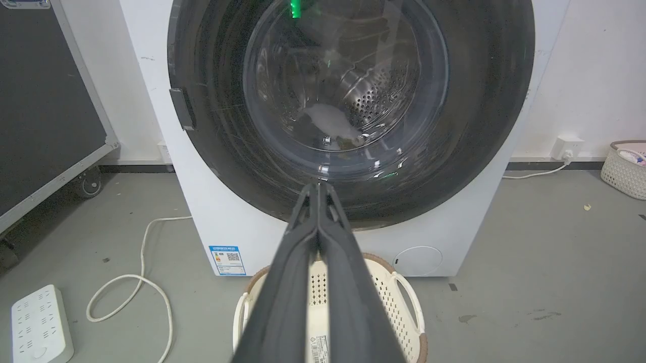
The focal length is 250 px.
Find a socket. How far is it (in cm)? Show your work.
Pixel: (568, 142)
Endpoints: (562, 159), (572, 136)
Span in the image = sqrt((572 - 562)^2 + (159 - 136)^2) = 25 px
Physical span ≈ 10.2 cm
Distance from the camera = focal length * physical span / span in the image = 250 * 10.2 / 25 = 102.0 cm
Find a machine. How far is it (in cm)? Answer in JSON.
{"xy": [364, 95], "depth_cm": 41.1}
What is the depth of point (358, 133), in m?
0.447
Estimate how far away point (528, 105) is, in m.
0.374
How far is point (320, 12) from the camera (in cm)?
32.9
